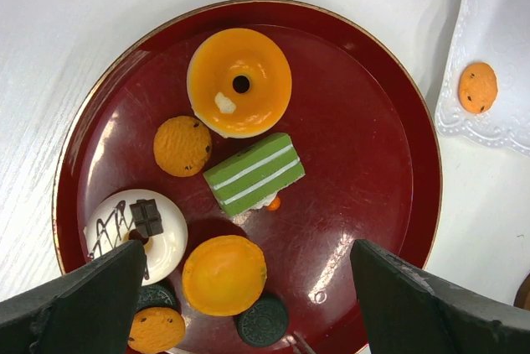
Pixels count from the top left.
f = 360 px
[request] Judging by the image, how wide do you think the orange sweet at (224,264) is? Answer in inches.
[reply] 2.4
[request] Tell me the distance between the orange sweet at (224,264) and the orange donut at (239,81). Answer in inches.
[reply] 5.0
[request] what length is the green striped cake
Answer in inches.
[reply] 2.5
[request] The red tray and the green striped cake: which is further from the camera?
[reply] red tray
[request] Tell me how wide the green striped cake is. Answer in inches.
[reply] 1.6
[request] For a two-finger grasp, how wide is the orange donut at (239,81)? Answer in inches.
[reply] 2.7
